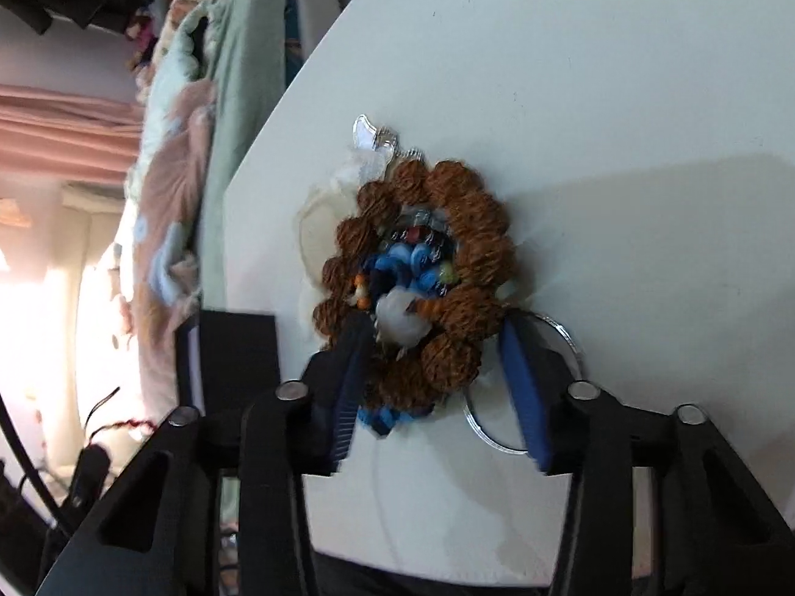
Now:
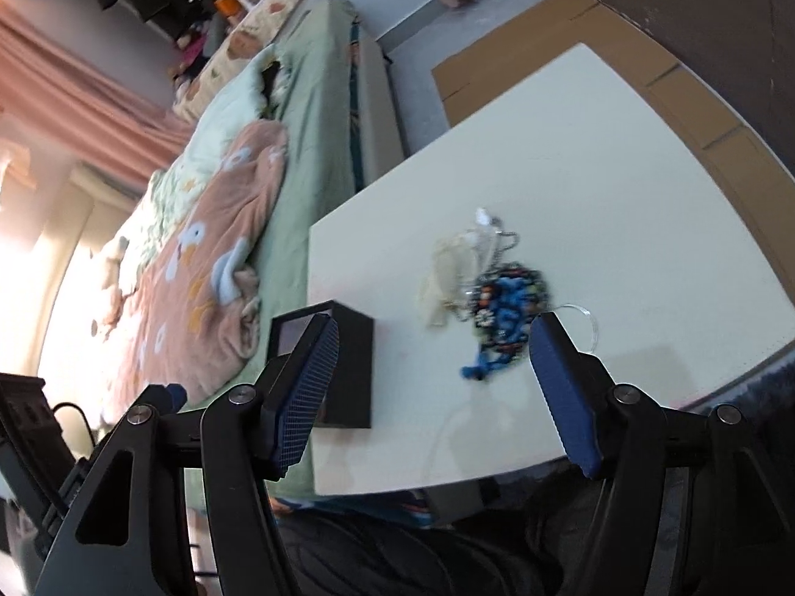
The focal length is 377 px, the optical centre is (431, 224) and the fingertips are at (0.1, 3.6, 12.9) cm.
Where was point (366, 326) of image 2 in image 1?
[265, 330]
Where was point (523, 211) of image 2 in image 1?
[430, 105]
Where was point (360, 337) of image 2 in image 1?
[254, 348]
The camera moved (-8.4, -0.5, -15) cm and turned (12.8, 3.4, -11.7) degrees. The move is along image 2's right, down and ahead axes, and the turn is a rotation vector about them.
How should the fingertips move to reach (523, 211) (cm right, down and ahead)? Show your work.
Same point in image 1: (430, 105)
Lens distortion: small
Corrected for the turn = (430, 105) rotated by (-12.8, -3.4, 11.7) degrees = (423, 192)
Shift in x = 423 - 523 = -100 px
Pixels from centre = 423 - 431 = -8 px
Depth = (focal length * move right - pixels from centre * move ahead) / shift = (377 * (-8.4) - (-8) * (-15)) / (-100) = (-3166.8 - 120) / (-100) = -3286.8 / (-100) = 32.9 cm
Right of the camera: about 8.2 cm
Down from the camera: about -1.2 cm
From the fingertips = (right, down, depth) - fingertips = (8.2, -1.2, 32.9) - (0.1, 3.6, 12.9) = (8.1, -4.8, 20.0) cm
Between the fingers? no
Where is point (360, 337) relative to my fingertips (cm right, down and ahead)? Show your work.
Same point in image 1: (254, 348)
Lens distortion: too large to triangulate
Depth: about 34.5 cm
Right of the camera: about -6.7 cm
Down from the camera: about 10.8 cm
From the fingertips = (right, down, depth) - fingertips = (-6.7, 10.8, 34.5) - (0.1, 3.6, 12.9) = (-6.8, 7.2, 21.6) cm
Between the fingers? no
